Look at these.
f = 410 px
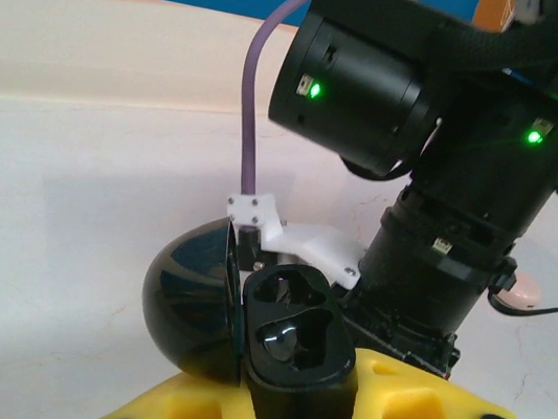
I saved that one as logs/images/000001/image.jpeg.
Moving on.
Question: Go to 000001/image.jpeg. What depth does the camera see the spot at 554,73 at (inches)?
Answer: Roughly 5.2 inches.

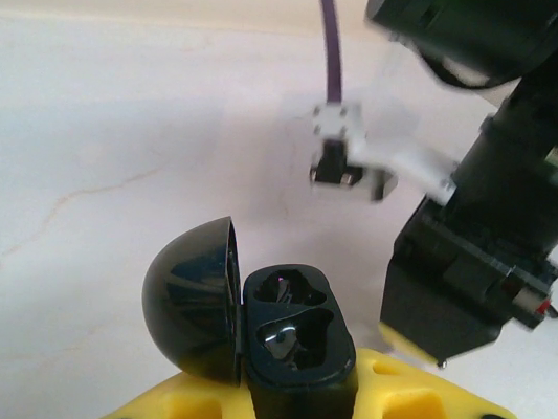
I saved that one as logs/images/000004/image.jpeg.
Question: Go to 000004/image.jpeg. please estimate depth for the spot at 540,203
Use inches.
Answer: Roughly 6.3 inches.

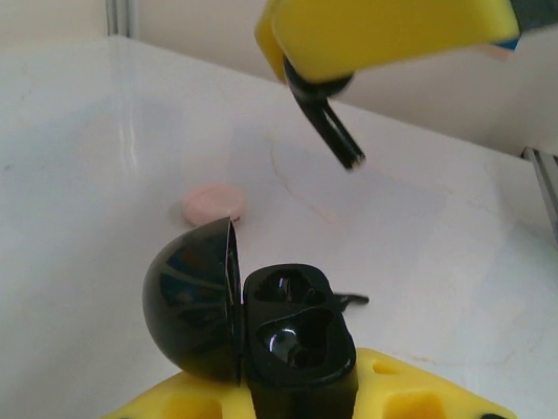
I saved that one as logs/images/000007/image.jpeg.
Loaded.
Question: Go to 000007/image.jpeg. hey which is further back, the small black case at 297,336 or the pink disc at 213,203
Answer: The pink disc.

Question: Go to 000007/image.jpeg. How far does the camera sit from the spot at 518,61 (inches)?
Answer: Roughly 22.4 inches.

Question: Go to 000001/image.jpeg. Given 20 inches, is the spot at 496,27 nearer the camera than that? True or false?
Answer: False.

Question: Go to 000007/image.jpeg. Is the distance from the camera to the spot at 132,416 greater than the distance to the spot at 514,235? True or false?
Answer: False.

